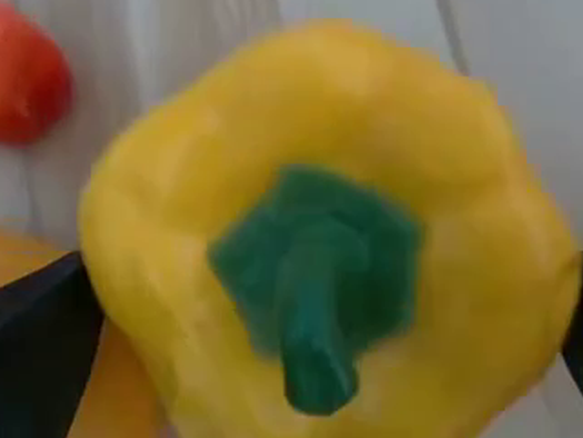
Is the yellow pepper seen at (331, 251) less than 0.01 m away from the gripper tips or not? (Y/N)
N
